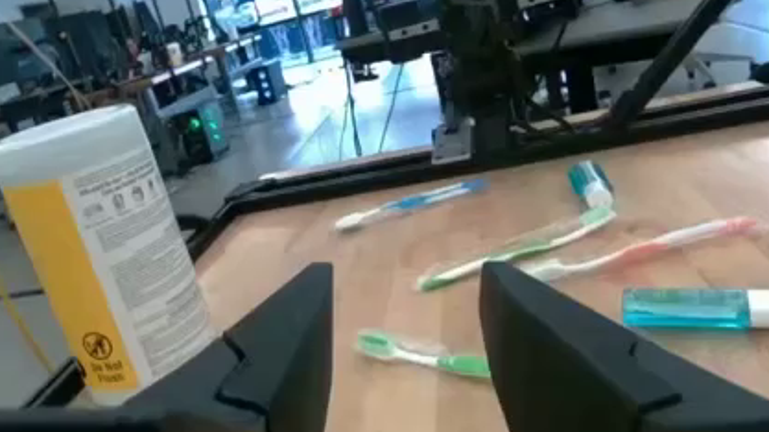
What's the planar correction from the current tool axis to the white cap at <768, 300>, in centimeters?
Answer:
right 23.8, down 13.2
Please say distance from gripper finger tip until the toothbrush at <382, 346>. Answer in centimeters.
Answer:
34.4
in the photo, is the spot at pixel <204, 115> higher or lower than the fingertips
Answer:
higher
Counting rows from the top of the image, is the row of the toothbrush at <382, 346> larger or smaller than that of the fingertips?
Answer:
larger
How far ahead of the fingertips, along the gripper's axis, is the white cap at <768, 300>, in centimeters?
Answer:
20.9
